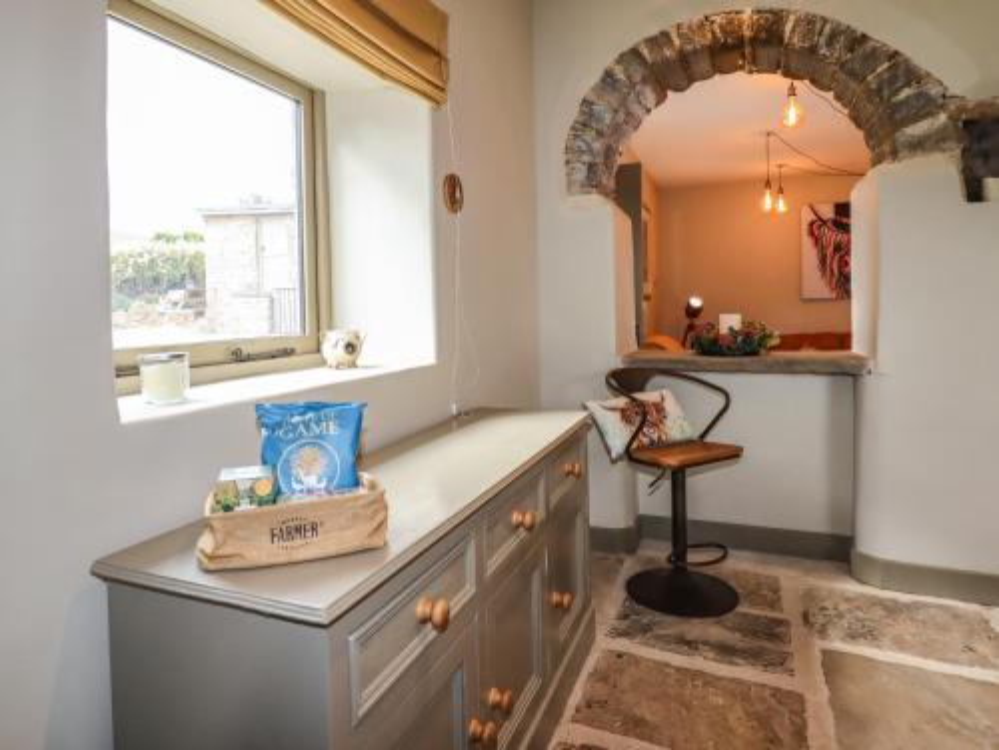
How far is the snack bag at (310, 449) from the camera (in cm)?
106.5
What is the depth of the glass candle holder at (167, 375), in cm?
132.1
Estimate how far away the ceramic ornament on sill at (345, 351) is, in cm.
203.5
